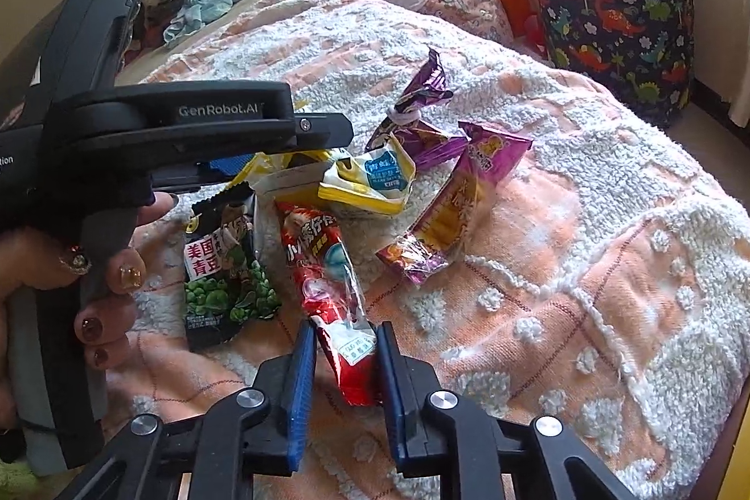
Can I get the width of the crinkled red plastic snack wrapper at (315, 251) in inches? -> 0.9 inches
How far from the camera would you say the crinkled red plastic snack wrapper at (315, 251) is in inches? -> 5.5 inches
